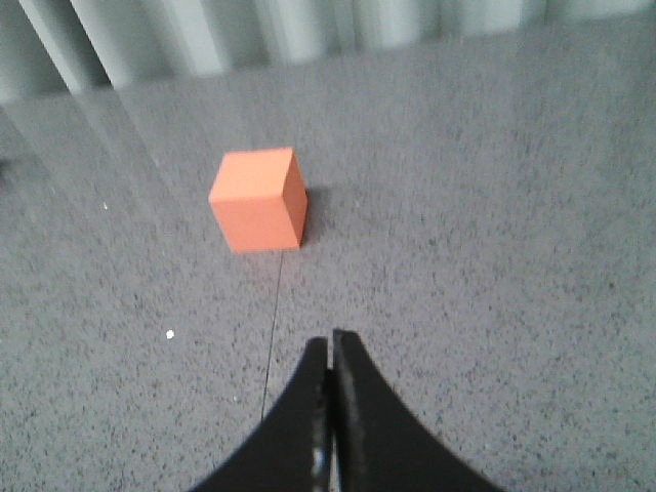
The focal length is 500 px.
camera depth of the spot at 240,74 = 670 mm.
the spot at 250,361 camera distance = 355 mm.
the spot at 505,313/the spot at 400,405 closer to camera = The spot at 400,405.
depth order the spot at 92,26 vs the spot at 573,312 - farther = The spot at 92,26.
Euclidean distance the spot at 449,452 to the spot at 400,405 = 14 mm.
